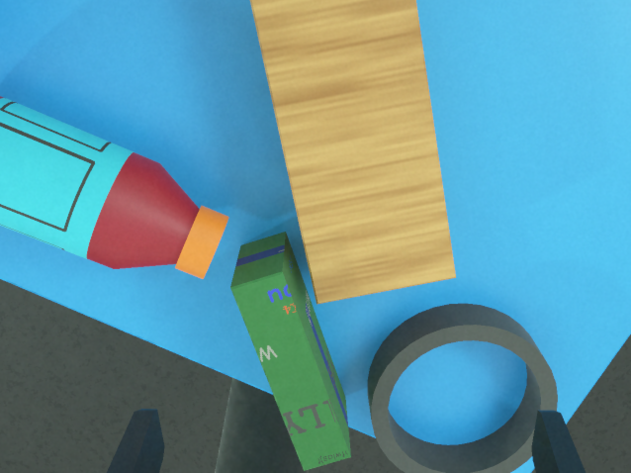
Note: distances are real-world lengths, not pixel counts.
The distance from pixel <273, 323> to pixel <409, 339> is 7.5 cm.
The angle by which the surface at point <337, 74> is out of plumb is 90°.
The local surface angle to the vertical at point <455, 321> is 1°.
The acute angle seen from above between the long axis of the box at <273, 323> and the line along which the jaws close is 73°.
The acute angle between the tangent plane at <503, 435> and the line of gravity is 0°.
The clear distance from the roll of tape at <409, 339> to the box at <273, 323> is 1.2 cm.
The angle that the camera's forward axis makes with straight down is 20°.
